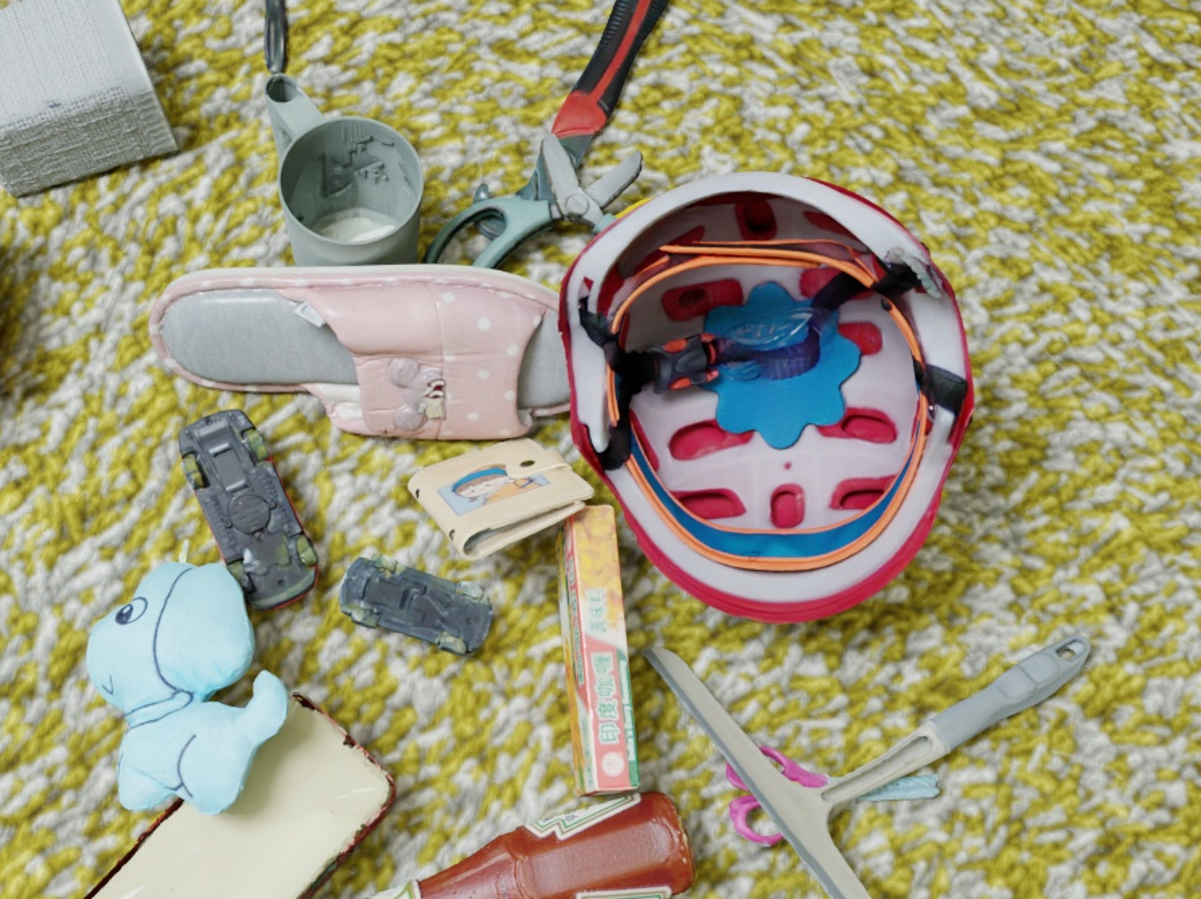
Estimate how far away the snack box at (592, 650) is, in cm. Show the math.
Opposite edges: (581, 510), (609, 793)
Physical span ≈ 16.2 cm
Span in the image = sqrt((609 - 581)^2 + (793 - 510)^2) = 284 px
Focal length ≈ 1230 px
Distance from the camera = focal length * physical span / span in the image = 1230 * 16.2 / 284 = 70.2 cm
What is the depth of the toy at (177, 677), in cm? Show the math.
Opposite edges: (207, 564), (208, 815)
Physical span ≈ 13.6 cm
Span in the image = sqrt((208 - 207)^2 + (815 - 564)^2) = 251 px
Distance from the camera = focal length * physical span / span in the image = 1230 * 13.6 / 251 = 66.6 cm
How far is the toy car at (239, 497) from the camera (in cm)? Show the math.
Opposite edges: (205, 415), (291, 602)
Physical span ≈ 12.1 cm
Span in the image = sqrt((291 - 205)^2 + (602 - 415)^2) = 206 px
Distance from the camera = focal length * physical span / span in the image = 1230 * 12.1 / 206 = 72.2 cm
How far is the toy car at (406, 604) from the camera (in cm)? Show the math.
Opposite edges: (343, 580), (490, 629)
Physical span ≈ 9.1 cm
Span in the image = sqrt((490 - 343)^2 + (629 - 580)^2) = 155 px
Distance from the camera = focal length * physical span / span in the image = 1230 * 9.1 / 155 = 72.2 cm
